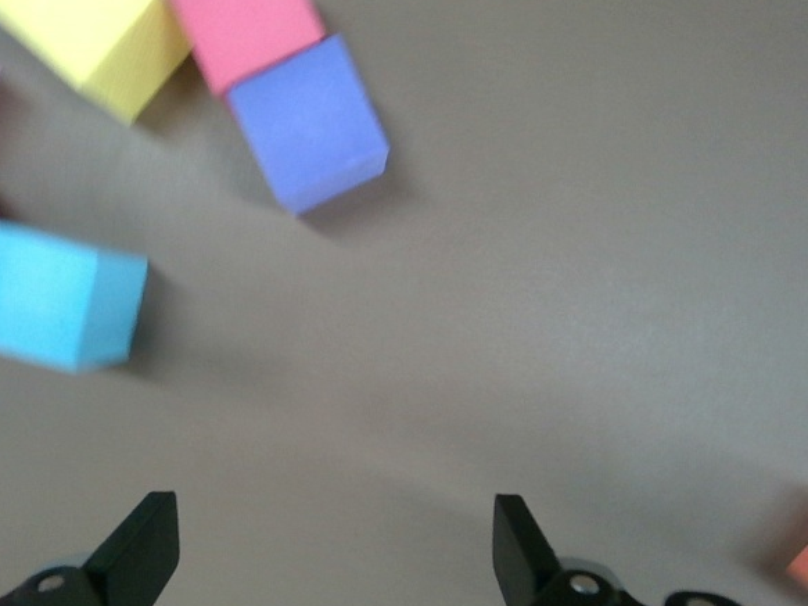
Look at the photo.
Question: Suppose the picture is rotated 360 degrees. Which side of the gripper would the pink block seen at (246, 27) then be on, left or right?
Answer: left

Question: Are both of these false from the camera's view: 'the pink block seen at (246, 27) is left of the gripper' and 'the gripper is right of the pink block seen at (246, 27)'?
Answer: no

